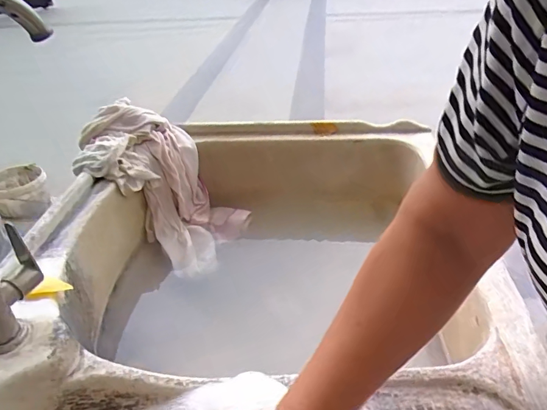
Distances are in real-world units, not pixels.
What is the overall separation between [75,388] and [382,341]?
310 mm

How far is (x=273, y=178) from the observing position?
810 mm

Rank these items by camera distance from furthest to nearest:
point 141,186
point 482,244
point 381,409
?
point 141,186, point 381,409, point 482,244

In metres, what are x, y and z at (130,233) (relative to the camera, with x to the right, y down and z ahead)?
(-0.240, 0.047, 0.732)

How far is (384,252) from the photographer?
0.317 metres

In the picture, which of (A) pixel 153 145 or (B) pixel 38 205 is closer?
(A) pixel 153 145

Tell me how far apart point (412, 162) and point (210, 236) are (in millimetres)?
368

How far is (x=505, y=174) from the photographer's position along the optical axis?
248 mm

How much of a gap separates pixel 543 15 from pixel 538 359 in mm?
307

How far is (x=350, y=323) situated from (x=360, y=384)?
44 millimetres

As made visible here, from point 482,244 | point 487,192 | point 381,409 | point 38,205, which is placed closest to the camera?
point 487,192

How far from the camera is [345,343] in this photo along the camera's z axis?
322mm

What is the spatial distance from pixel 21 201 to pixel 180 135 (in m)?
1.939

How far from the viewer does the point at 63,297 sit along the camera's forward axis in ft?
1.649

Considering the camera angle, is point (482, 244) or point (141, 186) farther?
point (141, 186)

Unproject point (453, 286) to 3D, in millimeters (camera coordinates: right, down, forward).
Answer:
(129, 59, 313)

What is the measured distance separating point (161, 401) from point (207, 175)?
0.458m

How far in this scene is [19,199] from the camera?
2344 millimetres

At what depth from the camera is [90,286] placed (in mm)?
604

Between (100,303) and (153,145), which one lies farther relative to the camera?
(153,145)

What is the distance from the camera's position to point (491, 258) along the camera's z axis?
1.020ft

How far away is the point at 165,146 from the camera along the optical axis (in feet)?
2.553

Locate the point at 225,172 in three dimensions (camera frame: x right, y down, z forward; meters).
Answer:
(-0.089, -0.061, 0.816)
